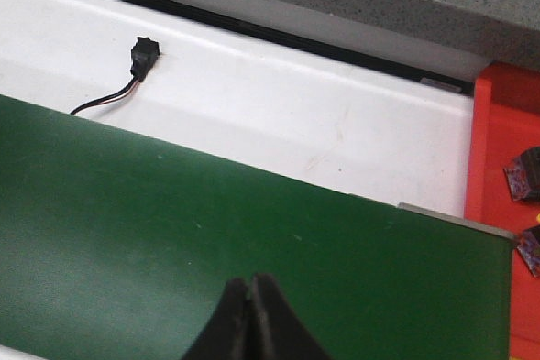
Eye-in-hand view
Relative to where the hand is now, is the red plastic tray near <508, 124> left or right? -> For the red plastic tray near <508, 124>, it's right.
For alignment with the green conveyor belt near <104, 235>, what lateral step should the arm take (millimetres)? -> Approximately 91 mm to the left.
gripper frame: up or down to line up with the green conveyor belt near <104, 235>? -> Shift down.
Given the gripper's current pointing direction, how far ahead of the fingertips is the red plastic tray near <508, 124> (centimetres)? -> Something like 31 cm.
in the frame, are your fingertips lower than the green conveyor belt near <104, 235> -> Yes.
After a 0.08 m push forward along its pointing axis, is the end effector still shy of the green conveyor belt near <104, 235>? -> yes
